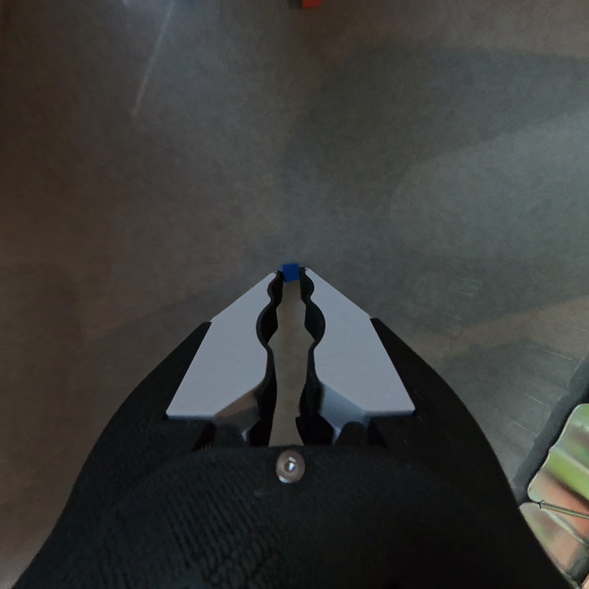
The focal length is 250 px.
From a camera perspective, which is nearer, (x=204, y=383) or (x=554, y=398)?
(x=204, y=383)

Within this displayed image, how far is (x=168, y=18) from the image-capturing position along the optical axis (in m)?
0.13

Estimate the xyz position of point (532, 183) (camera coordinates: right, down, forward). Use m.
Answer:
(0.161, -0.075, 0.167)

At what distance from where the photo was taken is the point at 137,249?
150 millimetres

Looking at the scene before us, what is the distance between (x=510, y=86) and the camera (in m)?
0.15

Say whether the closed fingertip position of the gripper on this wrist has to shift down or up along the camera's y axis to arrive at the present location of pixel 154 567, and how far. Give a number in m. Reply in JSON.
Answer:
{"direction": "down", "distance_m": 0.056}

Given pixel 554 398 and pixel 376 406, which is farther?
pixel 554 398

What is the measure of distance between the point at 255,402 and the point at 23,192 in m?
0.18

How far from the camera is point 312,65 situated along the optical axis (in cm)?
14.2

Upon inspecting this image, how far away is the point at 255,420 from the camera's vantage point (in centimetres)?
7.5

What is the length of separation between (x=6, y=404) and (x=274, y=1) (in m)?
0.29

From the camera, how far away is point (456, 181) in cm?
16.2

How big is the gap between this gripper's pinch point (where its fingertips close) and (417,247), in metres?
0.09

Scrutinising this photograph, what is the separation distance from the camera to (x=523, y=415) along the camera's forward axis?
0.20 meters

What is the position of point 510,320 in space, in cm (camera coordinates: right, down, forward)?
(16.1, 1.9, 18.4)

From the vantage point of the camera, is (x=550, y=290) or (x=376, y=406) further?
(x=550, y=290)

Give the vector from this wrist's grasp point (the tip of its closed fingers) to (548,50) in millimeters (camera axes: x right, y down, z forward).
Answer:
(159, -138, 0)

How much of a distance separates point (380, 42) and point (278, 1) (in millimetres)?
61

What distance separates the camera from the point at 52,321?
0.15 m

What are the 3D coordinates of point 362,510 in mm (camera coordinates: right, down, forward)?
(12, 39, 44)

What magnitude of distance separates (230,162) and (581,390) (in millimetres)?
318

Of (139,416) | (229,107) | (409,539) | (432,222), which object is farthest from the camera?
(432,222)

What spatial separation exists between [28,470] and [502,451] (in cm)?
35.1

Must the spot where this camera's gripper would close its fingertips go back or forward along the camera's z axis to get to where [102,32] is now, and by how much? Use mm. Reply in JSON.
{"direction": "back", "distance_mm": 24}

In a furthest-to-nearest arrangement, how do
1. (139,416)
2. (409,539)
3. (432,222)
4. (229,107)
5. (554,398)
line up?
(554,398) > (432,222) > (229,107) > (139,416) > (409,539)

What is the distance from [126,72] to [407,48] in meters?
0.16

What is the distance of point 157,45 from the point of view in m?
0.13
